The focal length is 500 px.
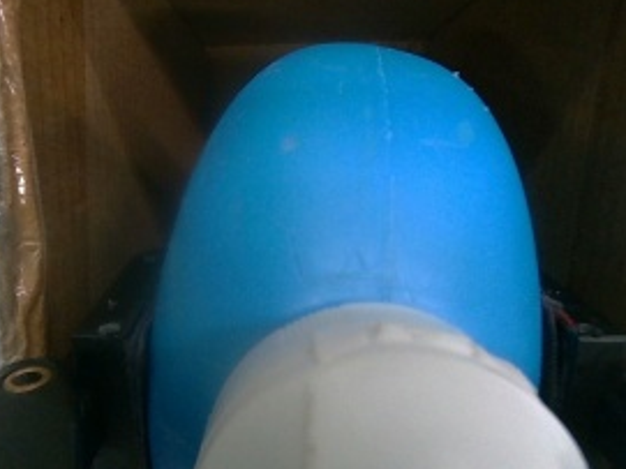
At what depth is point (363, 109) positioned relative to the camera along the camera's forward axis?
0.079 meters

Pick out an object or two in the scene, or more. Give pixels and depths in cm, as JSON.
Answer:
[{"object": "blue bottle", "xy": [345, 202], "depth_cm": 7.4}]

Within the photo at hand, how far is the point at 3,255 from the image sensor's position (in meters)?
0.065

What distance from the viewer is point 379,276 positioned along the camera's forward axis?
0.235ft

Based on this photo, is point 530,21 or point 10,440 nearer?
point 10,440

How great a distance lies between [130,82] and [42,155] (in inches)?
1.25

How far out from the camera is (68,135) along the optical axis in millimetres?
79

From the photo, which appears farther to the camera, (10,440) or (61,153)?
(61,153)

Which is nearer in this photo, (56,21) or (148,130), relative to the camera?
(56,21)

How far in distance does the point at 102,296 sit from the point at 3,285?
0.018 metres

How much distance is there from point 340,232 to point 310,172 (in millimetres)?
10

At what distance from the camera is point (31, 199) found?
0.220ft

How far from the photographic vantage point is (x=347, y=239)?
0.237 feet

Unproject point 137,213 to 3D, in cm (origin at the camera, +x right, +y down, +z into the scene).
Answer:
(-3.6, -0.4, 10.0)

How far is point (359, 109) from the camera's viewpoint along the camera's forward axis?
78 millimetres

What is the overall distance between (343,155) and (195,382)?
0.131ft

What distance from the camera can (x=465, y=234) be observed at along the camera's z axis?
7.7 cm

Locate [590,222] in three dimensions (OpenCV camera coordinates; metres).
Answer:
(0.047, -0.002, 0.089)
